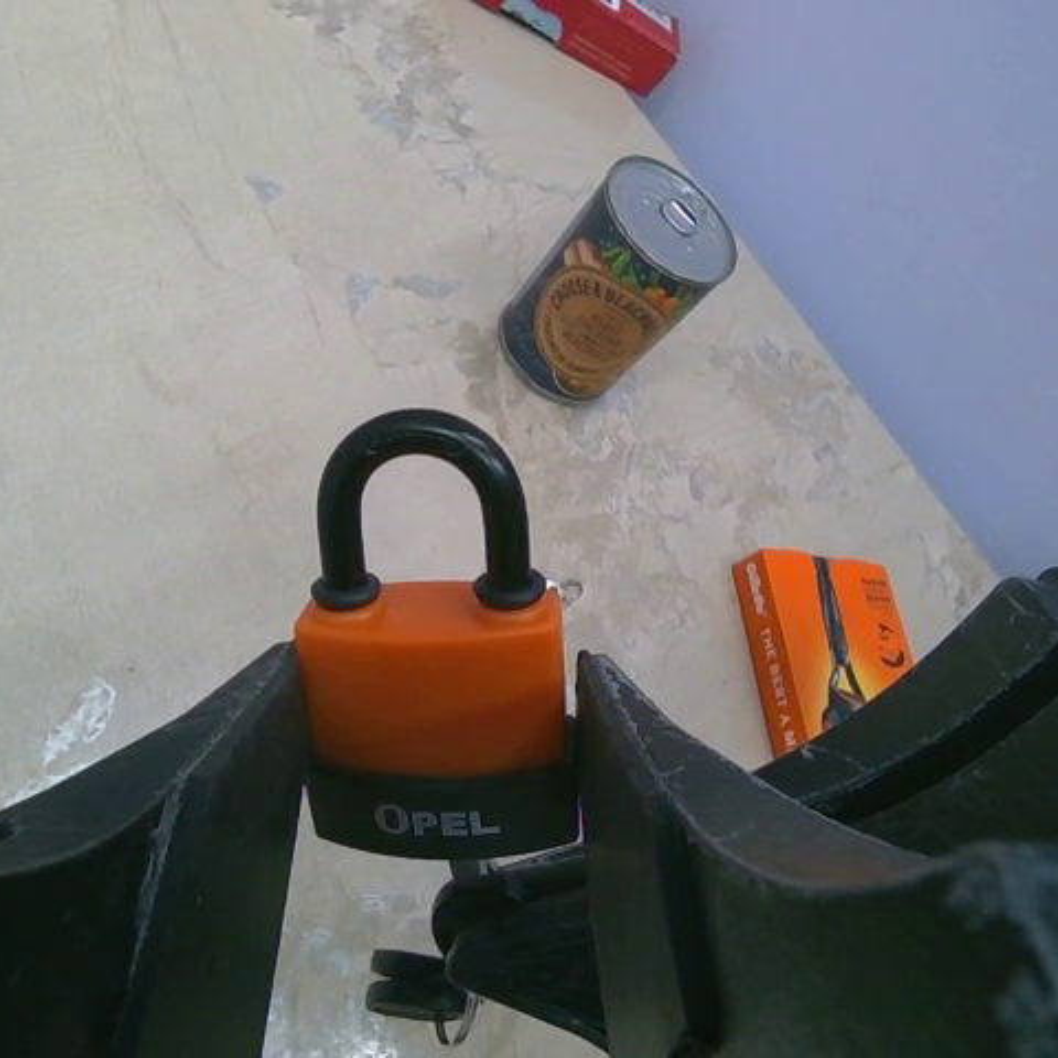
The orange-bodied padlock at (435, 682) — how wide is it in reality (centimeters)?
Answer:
~4 cm.
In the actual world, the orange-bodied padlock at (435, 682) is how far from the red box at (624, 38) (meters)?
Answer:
~0.62 m.
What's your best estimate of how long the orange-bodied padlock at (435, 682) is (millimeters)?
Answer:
~70 mm.
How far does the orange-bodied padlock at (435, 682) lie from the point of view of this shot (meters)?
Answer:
~0.13 m.
